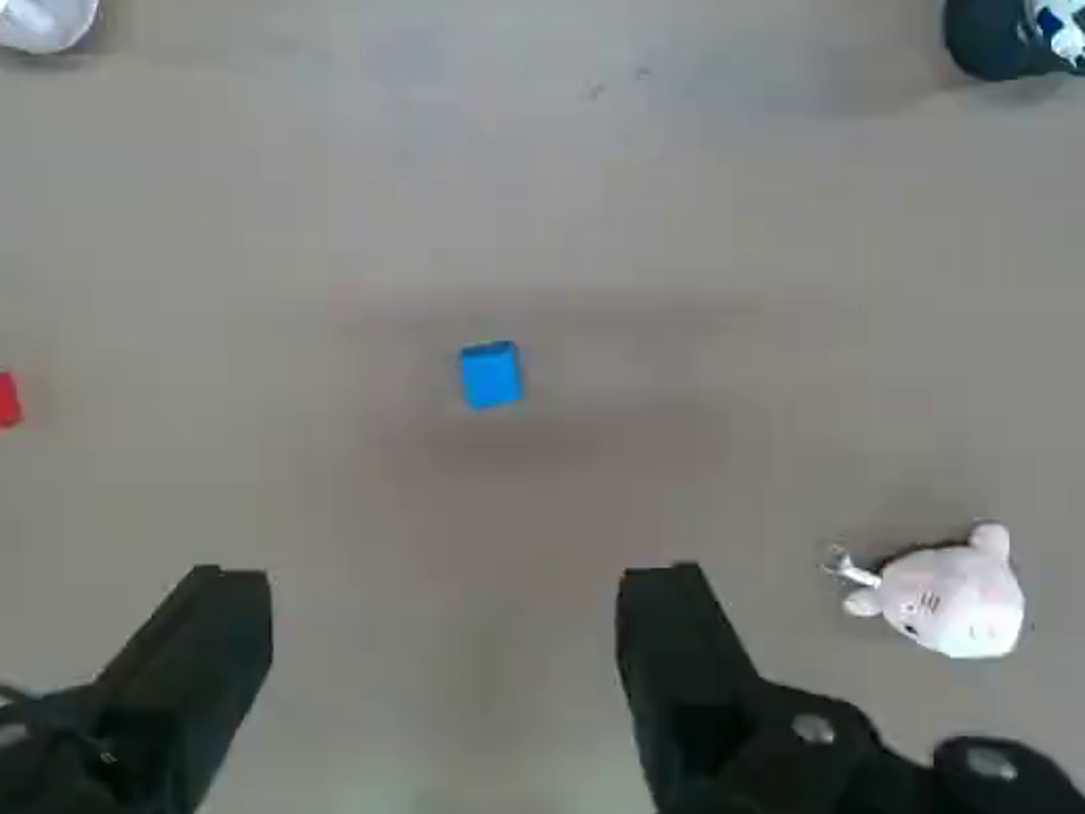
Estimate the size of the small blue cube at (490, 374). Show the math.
Physical size ≈ 4.3 cm
Opposite edges: (485, 342), (496, 405)
Size in pixels = √((496 − 485)² + (405 − 342)²) = 64 px
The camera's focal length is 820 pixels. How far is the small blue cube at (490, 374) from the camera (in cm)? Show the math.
Distance = focal length × physical size ÷ size in pixels = 820 × 4.3 ÷ 64 = 55.1 cm
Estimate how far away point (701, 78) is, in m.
0.539
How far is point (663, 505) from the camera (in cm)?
59.9
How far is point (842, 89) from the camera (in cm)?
53.9
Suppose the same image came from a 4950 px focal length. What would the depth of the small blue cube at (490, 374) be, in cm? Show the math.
Distance = focal length × physical size ÷ size in pixels = 4950 × 4.3 ÷ 64 = 332.6 cm
